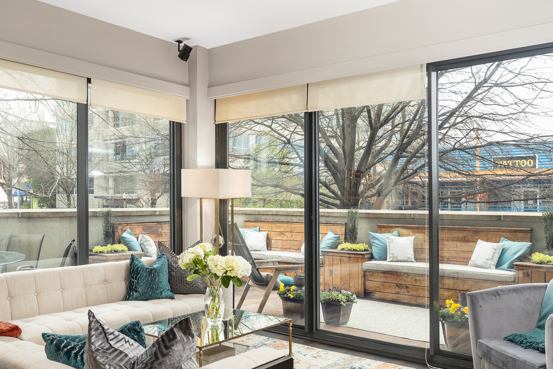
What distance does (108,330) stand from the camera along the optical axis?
153 cm

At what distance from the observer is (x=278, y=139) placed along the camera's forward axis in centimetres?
474

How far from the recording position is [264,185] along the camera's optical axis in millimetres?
4783

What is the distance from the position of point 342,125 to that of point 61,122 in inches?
95.6

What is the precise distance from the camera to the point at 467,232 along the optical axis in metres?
3.74

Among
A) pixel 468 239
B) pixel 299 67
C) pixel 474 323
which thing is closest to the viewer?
pixel 474 323

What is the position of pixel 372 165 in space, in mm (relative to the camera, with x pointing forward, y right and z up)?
(4175, 798, 153)

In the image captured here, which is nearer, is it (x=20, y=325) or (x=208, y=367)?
(x=208, y=367)

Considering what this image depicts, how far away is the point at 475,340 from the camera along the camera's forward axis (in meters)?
2.96

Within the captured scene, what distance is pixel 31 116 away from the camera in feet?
12.7

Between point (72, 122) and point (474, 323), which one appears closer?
point (474, 323)

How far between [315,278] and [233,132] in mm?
1730

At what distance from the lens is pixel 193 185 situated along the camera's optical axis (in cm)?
438

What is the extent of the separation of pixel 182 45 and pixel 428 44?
240 centimetres

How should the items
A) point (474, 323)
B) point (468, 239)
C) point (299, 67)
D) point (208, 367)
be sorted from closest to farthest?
point (208, 367), point (474, 323), point (468, 239), point (299, 67)

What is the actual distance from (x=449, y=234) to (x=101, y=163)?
301 cm

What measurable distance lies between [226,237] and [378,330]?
177 cm

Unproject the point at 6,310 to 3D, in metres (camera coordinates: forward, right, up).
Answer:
(3.22, -1.88, -0.87)

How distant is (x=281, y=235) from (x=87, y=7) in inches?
103

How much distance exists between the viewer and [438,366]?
3.67 meters

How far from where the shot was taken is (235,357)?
161 centimetres

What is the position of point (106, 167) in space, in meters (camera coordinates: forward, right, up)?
(4.38, -1.56, 0.16)
